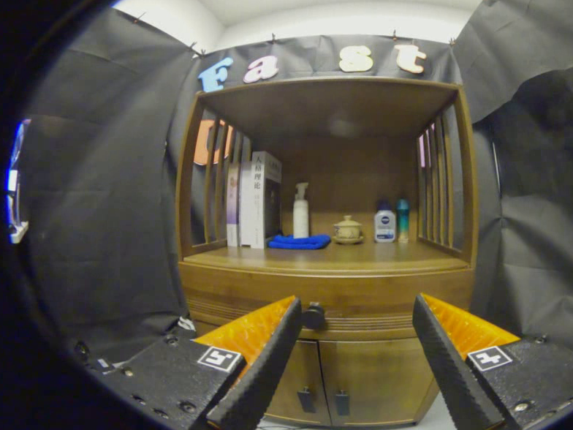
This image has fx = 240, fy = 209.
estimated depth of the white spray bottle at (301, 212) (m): 0.676
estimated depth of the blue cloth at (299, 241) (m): 0.573
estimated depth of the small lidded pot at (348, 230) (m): 0.610
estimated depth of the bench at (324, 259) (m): 0.450
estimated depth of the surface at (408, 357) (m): 0.299
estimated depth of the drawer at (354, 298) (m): 0.337
